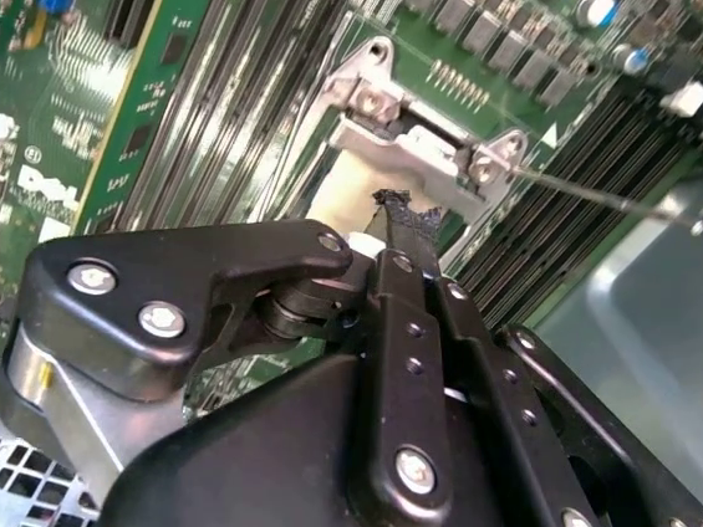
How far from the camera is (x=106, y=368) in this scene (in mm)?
66

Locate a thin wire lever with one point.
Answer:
(597,197)

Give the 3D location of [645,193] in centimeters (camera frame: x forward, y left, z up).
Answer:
(17.7, -10.7, 2.6)

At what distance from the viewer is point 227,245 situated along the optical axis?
94 mm

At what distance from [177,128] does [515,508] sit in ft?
0.473

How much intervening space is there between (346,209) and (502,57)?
0.226ft

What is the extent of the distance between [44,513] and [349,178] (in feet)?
0.720

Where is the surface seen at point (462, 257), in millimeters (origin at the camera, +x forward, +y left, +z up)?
(190, -43, 2)

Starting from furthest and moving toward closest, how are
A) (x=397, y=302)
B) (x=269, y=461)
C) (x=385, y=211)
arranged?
(x=385, y=211) → (x=397, y=302) → (x=269, y=461)

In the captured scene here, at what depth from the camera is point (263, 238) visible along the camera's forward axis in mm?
102

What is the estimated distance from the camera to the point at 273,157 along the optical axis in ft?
0.550

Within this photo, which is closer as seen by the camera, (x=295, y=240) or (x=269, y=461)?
(x=269, y=461)

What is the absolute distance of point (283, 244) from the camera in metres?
0.104

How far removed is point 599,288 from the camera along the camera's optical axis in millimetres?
193

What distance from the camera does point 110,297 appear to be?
0.223 feet

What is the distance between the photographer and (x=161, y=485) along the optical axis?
5.2cm

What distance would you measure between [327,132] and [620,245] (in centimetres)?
12.3

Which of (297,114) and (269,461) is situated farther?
(297,114)
